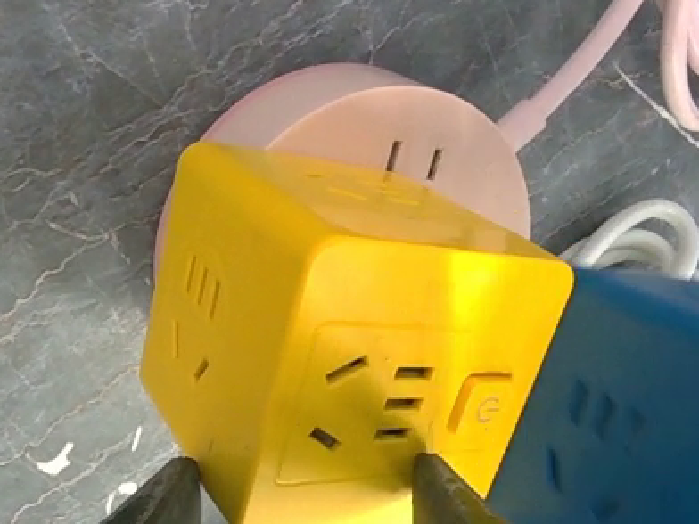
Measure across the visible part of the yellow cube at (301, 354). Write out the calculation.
True size: about 7.5 cm
Endpoints: (149, 328), (527, 393)
Size in the image = sqrt((527 - 149)^2 + (393 - 328)^2) = 384 px
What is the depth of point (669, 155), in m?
0.279
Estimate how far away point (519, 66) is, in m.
0.227
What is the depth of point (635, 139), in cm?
26.6
